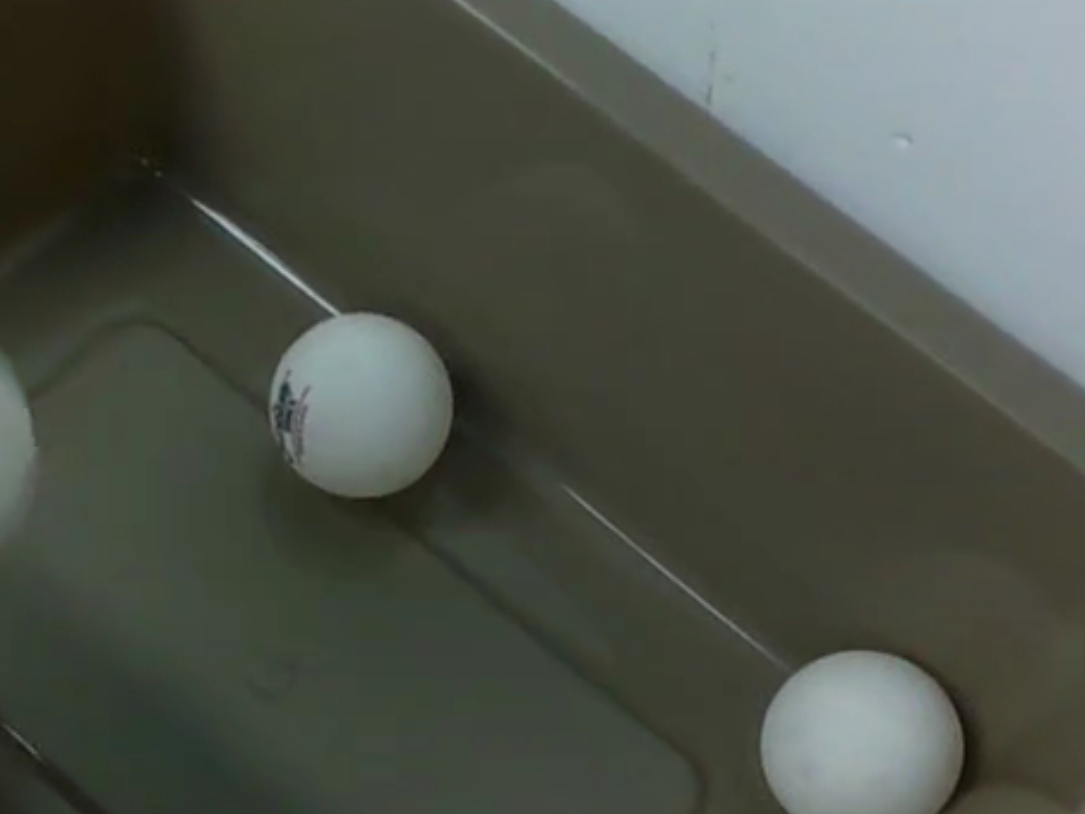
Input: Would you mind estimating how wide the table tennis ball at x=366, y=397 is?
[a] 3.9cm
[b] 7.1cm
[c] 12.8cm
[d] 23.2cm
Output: a
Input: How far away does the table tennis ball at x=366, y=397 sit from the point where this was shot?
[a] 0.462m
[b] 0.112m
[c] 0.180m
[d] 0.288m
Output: a
